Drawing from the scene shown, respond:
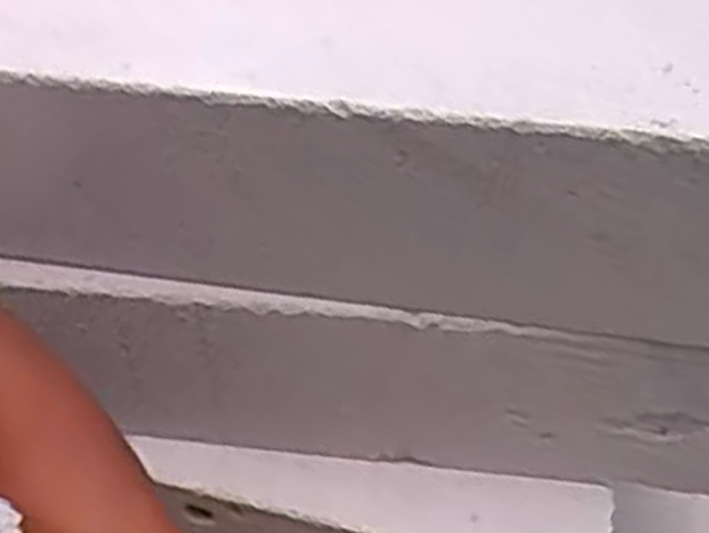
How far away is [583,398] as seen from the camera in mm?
472

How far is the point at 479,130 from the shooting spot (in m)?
0.387

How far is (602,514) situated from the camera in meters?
0.505

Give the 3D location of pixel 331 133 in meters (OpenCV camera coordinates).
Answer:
(-0.008, -0.049, 0.402)

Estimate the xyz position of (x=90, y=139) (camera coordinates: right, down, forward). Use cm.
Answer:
(-10.4, -5.0, 43.2)

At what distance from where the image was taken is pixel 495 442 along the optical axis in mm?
501

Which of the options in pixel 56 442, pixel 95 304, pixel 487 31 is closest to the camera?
pixel 56 442

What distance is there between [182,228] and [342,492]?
0.152 meters

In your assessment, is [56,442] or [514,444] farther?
[514,444]

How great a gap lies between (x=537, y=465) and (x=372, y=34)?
213 millimetres

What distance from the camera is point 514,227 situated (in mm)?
415

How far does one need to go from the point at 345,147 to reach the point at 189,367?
0.484 ft

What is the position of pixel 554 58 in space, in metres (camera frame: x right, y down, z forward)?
(0.076, -0.079, 0.415)

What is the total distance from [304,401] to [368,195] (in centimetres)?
12.3

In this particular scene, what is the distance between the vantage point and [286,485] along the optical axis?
517mm

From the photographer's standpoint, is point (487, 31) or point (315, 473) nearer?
point (487, 31)

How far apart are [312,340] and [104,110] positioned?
5.24 inches

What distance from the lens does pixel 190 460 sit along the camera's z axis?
1.738 ft

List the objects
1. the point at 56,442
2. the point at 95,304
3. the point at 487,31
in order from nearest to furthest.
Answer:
the point at 56,442 → the point at 487,31 → the point at 95,304

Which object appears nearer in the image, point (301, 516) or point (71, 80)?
point (71, 80)

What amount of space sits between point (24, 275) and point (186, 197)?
0.094 meters

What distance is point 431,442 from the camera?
0.506 metres

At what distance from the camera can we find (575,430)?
1.599 feet
